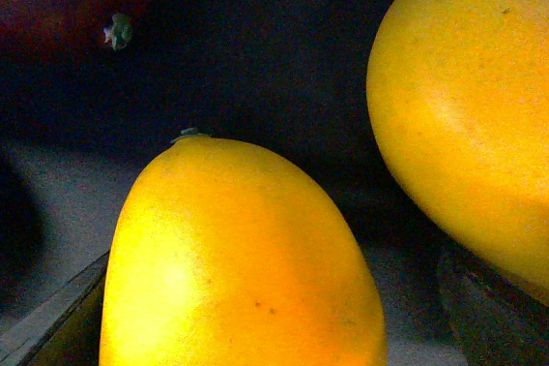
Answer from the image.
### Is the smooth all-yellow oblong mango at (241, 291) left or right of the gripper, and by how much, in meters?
0.008 left

